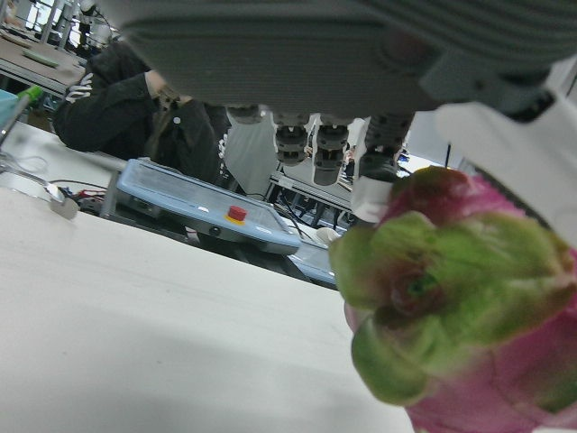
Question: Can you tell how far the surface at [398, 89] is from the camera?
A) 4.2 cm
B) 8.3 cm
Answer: B) 8.3 cm

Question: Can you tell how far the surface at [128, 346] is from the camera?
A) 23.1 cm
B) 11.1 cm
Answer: A) 23.1 cm

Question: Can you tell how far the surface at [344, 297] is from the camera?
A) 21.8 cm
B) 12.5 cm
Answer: B) 12.5 cm

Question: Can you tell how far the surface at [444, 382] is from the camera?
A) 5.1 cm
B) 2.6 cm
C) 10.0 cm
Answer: C) 10.0 cm

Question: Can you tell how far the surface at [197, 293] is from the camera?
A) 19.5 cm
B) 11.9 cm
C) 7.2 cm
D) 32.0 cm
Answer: D) 32.0 cm

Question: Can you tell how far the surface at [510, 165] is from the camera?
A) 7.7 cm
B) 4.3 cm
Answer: A) 7.7 cm

